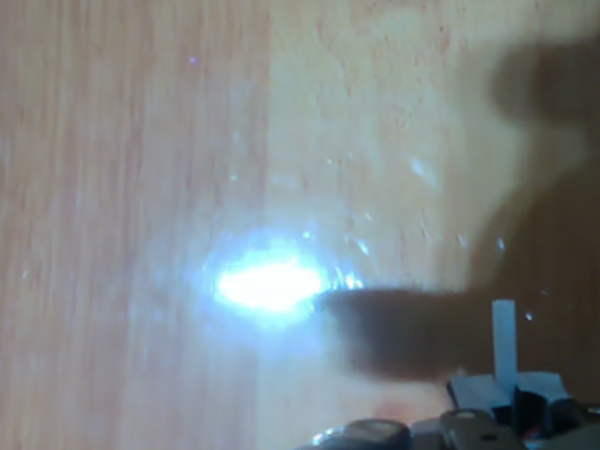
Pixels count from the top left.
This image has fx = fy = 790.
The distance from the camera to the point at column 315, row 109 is 27.3 cm.
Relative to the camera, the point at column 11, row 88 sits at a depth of 28.3 cm.
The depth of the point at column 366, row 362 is 27.4 cm.
